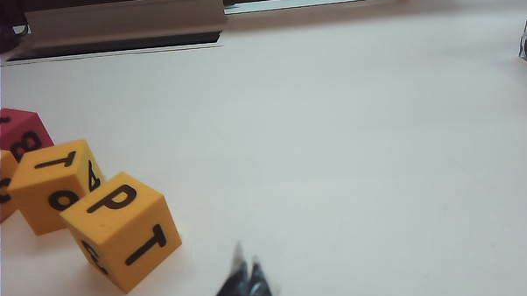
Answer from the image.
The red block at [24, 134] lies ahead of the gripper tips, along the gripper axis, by 10.1 inches.
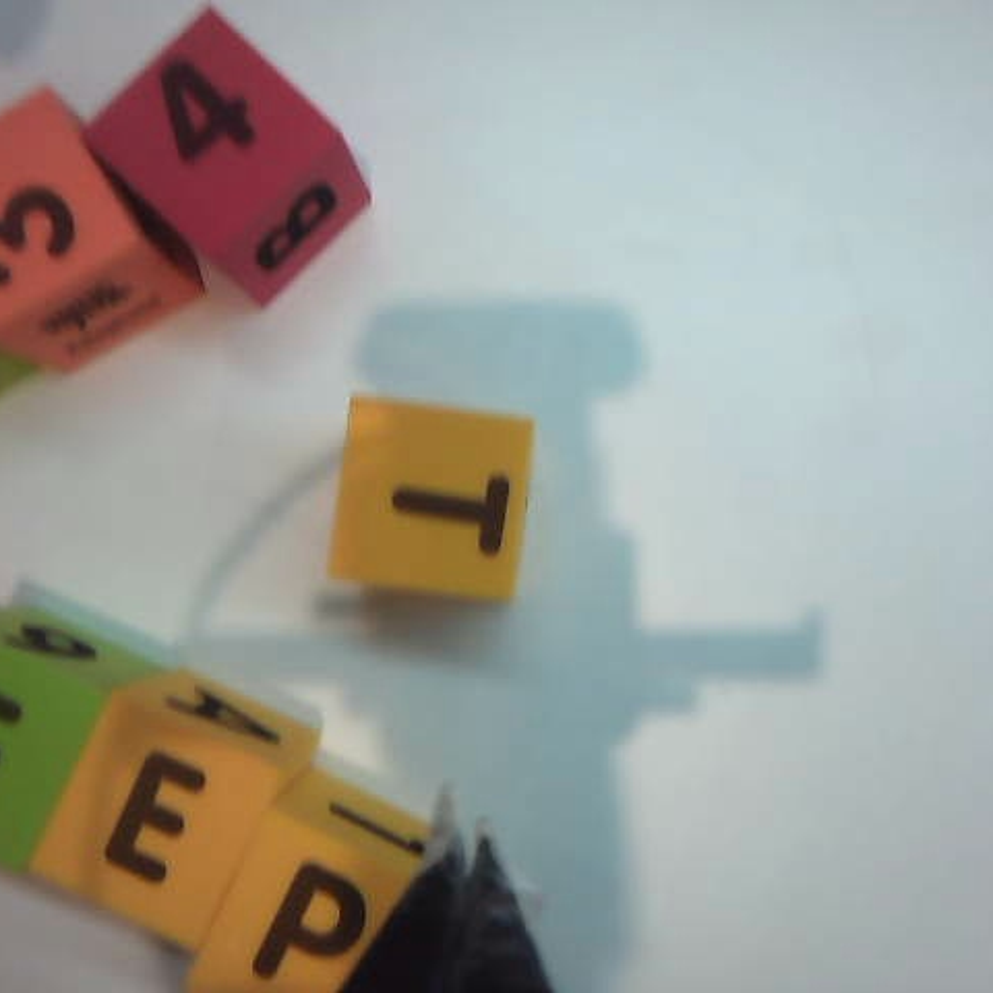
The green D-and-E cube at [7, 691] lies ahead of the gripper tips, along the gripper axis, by 4.7 inches.
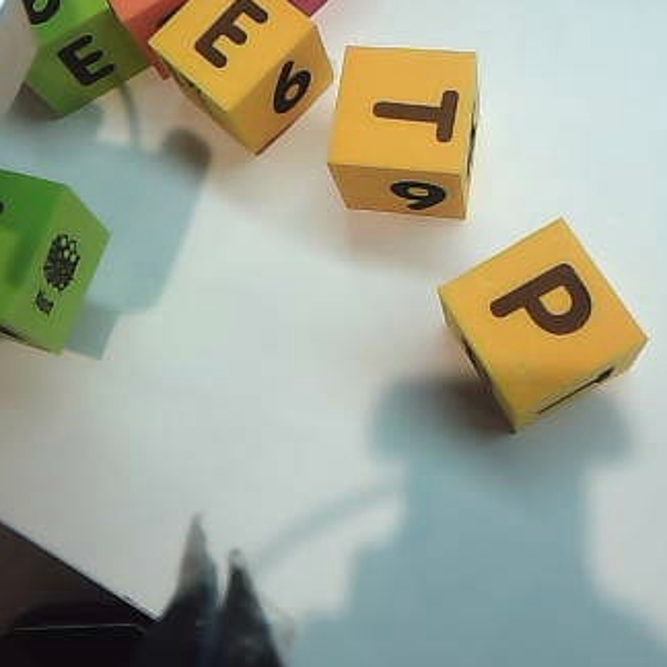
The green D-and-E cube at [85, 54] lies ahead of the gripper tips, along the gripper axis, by 12.7 inches.
